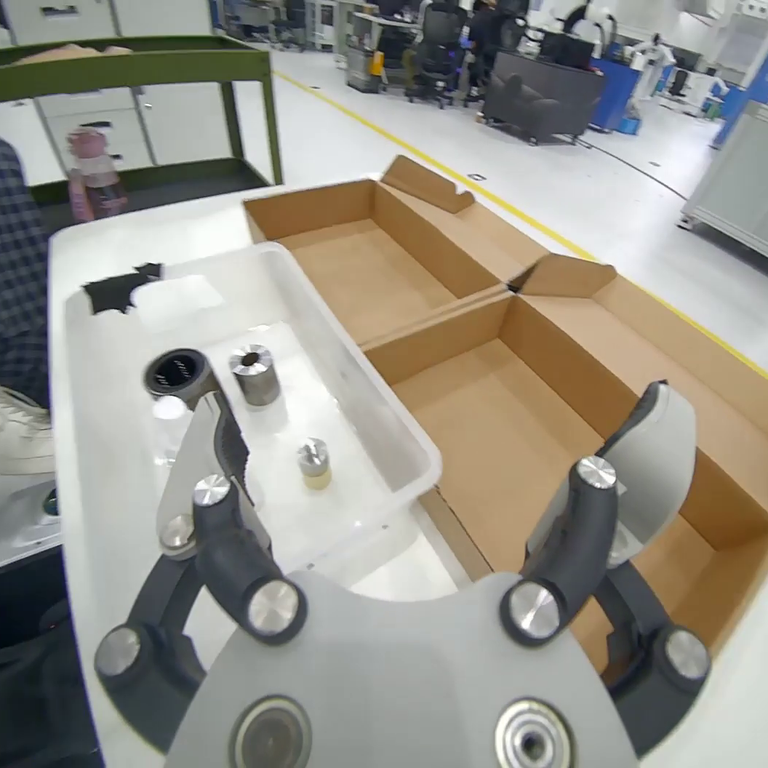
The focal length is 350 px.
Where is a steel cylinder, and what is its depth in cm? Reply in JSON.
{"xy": [254, 374], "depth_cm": 31.8}
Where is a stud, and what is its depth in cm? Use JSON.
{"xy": [313, 463], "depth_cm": 27.7}
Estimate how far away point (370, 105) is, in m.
3.441
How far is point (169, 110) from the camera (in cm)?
153.6
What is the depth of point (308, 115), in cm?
292.9
